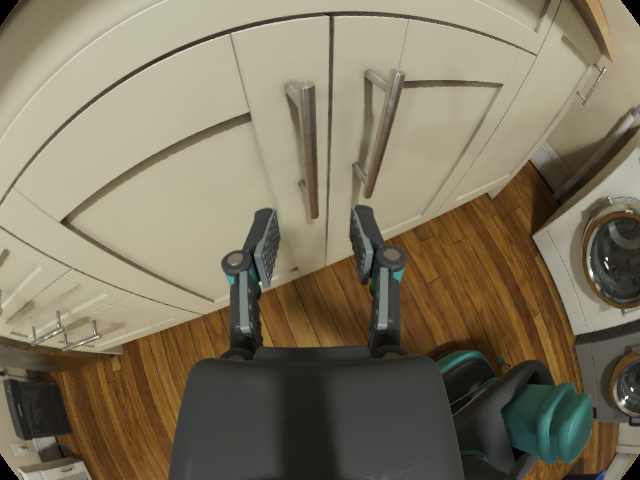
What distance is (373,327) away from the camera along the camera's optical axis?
8.2 centimetres

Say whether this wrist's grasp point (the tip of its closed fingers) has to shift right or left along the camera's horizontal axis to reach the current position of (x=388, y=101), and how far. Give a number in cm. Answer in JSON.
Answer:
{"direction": "right", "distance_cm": 5.8}

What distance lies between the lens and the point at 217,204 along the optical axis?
0.825ft

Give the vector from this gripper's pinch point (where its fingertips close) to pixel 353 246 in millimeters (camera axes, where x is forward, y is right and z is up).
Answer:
(3, 24, -7)

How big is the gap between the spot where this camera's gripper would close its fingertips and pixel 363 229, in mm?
32

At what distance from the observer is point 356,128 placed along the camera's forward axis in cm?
22.7

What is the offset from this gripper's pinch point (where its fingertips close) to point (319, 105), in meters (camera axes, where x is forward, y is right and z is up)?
(0.047, 0.003, 0.117)

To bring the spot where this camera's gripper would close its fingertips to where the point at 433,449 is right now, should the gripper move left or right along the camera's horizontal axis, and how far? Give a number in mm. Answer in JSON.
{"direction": "right", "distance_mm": 28}

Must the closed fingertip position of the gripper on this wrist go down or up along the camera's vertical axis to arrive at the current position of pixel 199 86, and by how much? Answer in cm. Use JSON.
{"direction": "up", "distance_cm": 10.4}

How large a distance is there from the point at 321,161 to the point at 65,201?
279 mm

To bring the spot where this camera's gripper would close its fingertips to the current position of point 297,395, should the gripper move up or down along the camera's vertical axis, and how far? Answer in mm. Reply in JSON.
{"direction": "down", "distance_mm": 38}

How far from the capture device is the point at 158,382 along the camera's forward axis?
1.973 ft

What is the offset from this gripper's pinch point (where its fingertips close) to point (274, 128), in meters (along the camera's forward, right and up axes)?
(0.051, -0.037, 0.096)

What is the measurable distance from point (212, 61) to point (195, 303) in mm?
498

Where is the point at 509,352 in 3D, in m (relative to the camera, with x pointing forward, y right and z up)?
(0.623, 0.750, -0.445)

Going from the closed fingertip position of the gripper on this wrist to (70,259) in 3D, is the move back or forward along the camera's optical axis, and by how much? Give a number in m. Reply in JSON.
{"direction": "forward", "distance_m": 0.033}

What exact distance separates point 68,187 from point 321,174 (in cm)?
27.7

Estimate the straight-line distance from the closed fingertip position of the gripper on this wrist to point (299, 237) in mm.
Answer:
269

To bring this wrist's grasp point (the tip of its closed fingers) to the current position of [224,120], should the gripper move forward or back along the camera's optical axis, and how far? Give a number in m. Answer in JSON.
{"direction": "forward", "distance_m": 0.021}

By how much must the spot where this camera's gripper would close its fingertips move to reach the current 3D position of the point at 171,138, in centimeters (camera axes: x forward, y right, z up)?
(0.9, -11.4, 7.8)
